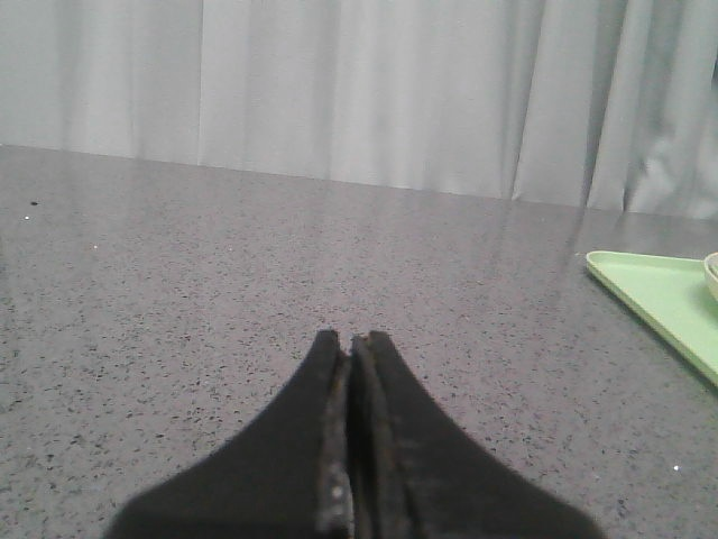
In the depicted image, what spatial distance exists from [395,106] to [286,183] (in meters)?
0.179

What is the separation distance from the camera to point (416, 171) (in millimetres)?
770

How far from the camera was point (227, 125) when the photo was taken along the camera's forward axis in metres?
0.744

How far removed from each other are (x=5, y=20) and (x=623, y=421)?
80.7 cm

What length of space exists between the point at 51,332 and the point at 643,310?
1.321 feet

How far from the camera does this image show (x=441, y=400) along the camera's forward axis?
0.293 meters

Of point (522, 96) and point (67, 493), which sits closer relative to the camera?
point (67, 493)

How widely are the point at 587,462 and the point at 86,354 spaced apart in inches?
10.24

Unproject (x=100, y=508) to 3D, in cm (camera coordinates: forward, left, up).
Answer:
(20.5, 9.6, -9.7)

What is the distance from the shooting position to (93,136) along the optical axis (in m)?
0.750

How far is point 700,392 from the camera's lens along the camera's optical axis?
329mm

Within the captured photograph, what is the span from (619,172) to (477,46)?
0.875 feet

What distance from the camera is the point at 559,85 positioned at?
724 millimetres

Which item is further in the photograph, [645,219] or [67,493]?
[645,219]

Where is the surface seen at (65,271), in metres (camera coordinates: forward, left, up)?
(0.397, 0.211, -0.019)

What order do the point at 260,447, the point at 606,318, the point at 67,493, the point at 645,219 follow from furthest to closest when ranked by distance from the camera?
the point at 645,219, the point at 606,318, the point at 67,493, the point at 260,447

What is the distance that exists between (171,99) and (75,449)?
1.924 feet

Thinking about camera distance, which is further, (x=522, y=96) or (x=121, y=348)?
(x=522, y=96)

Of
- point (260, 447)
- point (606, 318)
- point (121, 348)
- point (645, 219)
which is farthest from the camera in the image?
point (645, 219)

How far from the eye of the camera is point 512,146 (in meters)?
0.760

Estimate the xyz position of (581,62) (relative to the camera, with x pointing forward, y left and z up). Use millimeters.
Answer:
(716, -286, 235)

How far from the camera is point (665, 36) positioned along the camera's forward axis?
0.713 metres

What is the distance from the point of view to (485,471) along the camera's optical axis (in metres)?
0.070
